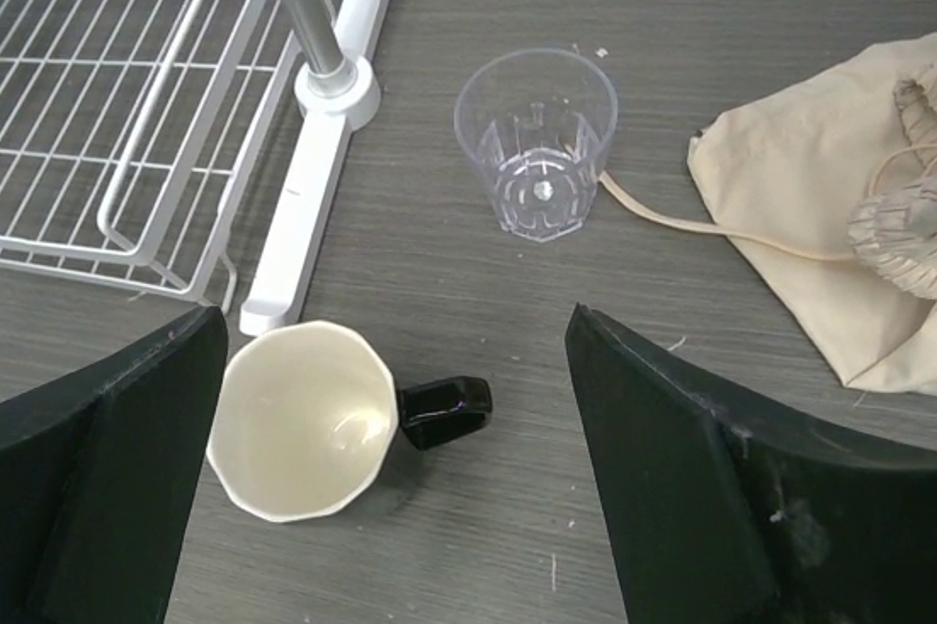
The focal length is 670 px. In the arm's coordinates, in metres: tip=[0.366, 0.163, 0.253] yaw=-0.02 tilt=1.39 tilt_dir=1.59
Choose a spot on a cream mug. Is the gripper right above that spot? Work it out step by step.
Cream mug: pixel (317, 436)
Going straight down, the gripper lands at: (499, 495)
Error right in the image ~ -0.094 m
Error up in the image ~ 0.029 m
Image right, in the arm's axes = (cos(yaw), sin(yaw)) = (cos(-0.02), sin(-0.02)) = (1.000, -0.020)
Image up, in the arm's axes = (-sin(yaw), cos(yaw)) = (0.020, 1.000)
Move = error right * image right + error up * image up = -0.094 * (1.000, -0.020) + 0.029 * (0.020, 1.000) = (-0.093, 0.031) m
Target = tip + move = (0.366, 0.163) + (-0.093, 0.031) = (0.273, 0.194) m
Length of the move = sqrt((-0.093)**2 + 0.031**2) = 0.098 m
Lined up (within 0.02 m)? 0.098 >= 0.02, so no
